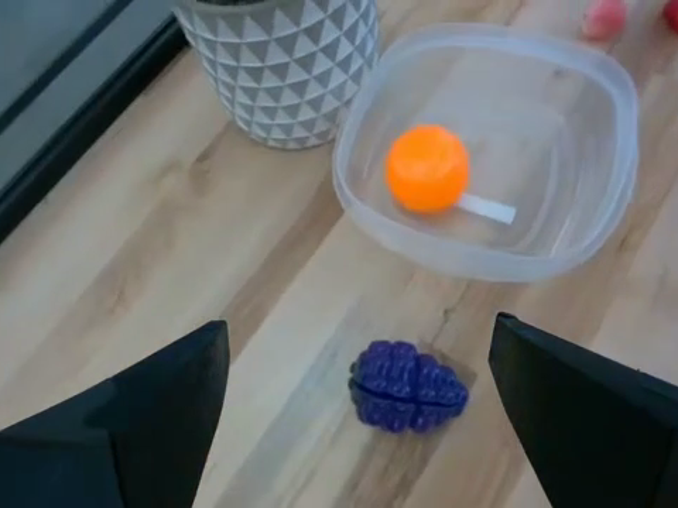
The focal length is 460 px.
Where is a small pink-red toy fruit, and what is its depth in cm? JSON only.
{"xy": [596, 28], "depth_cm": 34.2}
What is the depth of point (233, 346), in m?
0.31
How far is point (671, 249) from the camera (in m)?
0.28
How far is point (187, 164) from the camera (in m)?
0.37
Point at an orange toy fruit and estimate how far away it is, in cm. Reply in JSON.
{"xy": [427, 171], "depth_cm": 27.6}
